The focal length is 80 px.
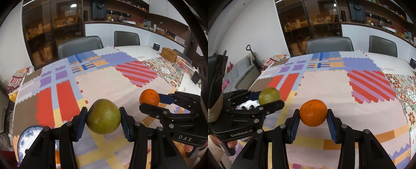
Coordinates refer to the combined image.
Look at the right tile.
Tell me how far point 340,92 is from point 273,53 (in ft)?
5.944

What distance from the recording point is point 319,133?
16.8cm

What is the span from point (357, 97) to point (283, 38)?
1285 mm

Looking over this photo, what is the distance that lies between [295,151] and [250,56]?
2284 mm

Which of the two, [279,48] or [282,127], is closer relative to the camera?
[282,127]

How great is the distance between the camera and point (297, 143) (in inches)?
6.20

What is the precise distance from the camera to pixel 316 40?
0.554 metres

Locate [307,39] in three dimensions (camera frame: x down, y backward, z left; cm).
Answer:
(-81.2, -111.8, 8.9)

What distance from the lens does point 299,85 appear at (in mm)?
311

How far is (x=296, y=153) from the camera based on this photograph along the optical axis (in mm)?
138

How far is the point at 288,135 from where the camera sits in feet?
0.221

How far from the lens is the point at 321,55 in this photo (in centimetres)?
50.0

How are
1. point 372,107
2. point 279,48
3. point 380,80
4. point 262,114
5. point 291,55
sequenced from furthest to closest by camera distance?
point 279,48 → point 291,55 → point 380,80 → point 372,107 → point 262,114

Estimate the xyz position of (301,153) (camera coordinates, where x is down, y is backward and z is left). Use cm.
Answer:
(14.3, -13.7, 2.8)

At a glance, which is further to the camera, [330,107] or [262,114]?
[330,107]

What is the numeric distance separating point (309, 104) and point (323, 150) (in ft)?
0.390

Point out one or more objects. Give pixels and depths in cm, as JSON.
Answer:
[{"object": "partly hidden plate", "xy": [247, 105], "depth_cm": 27.5}, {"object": "mandarin", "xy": [313, 112], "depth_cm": 9.6}, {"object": "green fruit", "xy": [269, 95], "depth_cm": 13.2}]

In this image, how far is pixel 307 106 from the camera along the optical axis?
10.5 cm
